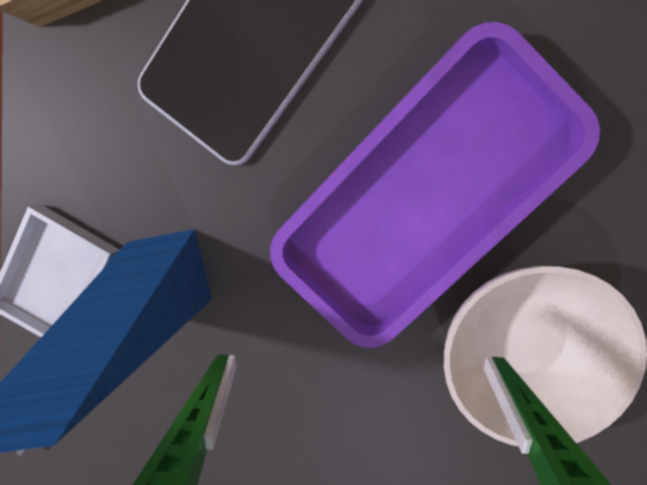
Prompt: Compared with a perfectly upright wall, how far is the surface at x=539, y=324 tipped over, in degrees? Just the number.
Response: 90

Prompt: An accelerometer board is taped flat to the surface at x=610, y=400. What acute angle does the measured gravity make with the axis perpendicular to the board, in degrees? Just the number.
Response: 76

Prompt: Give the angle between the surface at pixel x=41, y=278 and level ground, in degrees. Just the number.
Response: 0

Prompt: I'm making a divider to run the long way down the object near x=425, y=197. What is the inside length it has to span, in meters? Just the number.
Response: 0.161

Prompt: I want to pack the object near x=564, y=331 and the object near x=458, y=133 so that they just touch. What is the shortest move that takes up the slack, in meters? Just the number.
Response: 0.011

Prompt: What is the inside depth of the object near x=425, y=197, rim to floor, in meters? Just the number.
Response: 0.017

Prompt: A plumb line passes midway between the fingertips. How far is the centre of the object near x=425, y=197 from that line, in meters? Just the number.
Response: 0.057

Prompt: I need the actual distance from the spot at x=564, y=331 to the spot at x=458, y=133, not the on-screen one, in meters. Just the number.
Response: 0.133

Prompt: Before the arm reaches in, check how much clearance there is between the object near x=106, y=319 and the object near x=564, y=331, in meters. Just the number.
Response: 0.140

